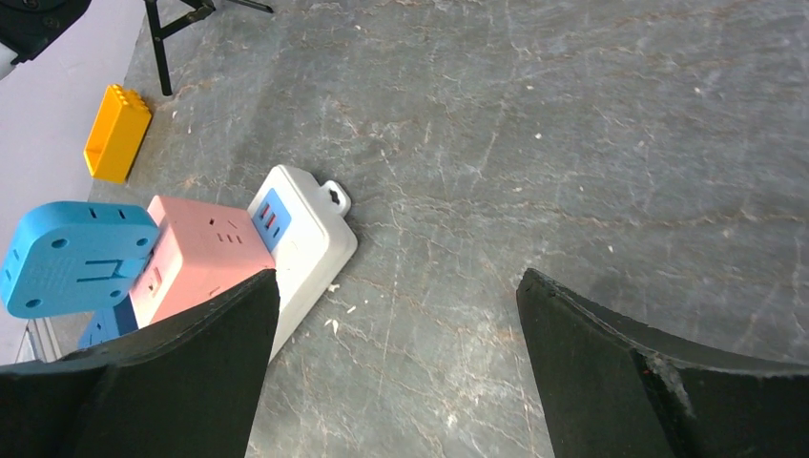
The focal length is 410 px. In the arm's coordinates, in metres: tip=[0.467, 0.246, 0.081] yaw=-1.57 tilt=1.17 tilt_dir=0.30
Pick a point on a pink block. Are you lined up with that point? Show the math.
Pink block: pixel (212, 253)
Spot straight below the gripper: (480, 285)
Gap right in the picture ≈ -0.129 m
Gap up in the picture ≈ 0.019 m
Picture right, in the arm's axes = (cos(yaw), sin(yaw)) = (cos(-1.57), sin(-1.57)) = (0.001, -1.000)
Picture up, in the arm's axes = (-sin(yaw), cos(yaw)) = (1.000, 0.001)
Move = gap right * picture right + gap up * picture up = -0.129 * (0.001, -1.000) + 0.019 * (1.000, 0.001) = (0.019, 0.129) m
Target = tip + move = (0.467, 0.246) + (0.019, 0.129) = (0.486, 0.375) m
Length of the move = sqrt(0.019^2 + 0.129^2) = 0.130 m
Lined up (within 0.02 m)? 0.130 >= 0.02, so no
